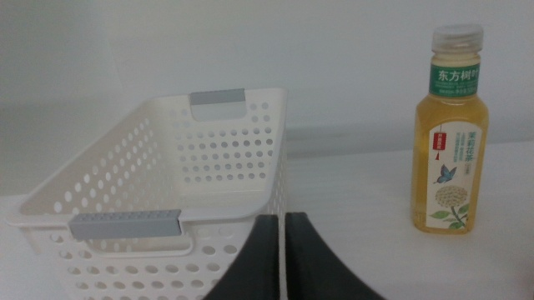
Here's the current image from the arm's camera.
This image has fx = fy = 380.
If the juice bottle at column 451, row 129 tows the dustbin behind it, which way is the pair heading in the image, right or left?
Options: right | left
right
A laser rangefinder at the camera fires one pulse that strikes both the juice bottle at column 451, row 129 and the dustbin. Does the reflection off the juice bottle at column 451, row 129 come back earlier?
Options: no | yes
yes
Of the juice bottle at column 451, row 129 and the dustbin, is the juice bottle at column 451, row 129 the one that isn't nearer the camera?
Options: yes | no
no
In the camera image, which way does the gripper travel when it goes straight from the juice bottle at column 451, row 129 over to the dustbin: right or left?
Options: right | left
left
